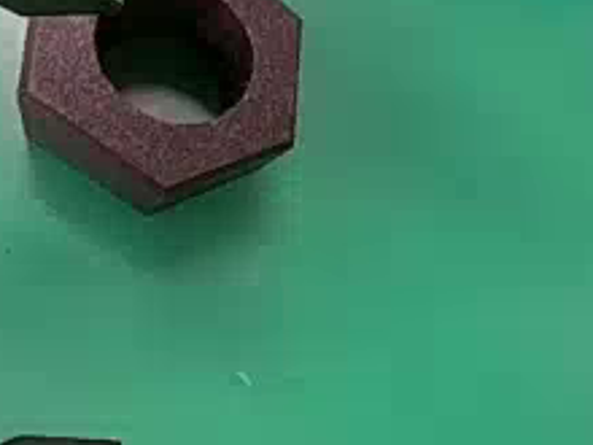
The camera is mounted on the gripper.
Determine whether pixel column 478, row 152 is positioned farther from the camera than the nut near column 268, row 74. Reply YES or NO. YES
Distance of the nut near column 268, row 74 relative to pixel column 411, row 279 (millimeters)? about 126 millimeters
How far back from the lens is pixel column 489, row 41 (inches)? about 12.5 inches
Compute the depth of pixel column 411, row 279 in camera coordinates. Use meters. about 0.283 meters
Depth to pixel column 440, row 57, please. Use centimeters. about 30.5 centimeters
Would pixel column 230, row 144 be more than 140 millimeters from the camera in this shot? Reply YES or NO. YES
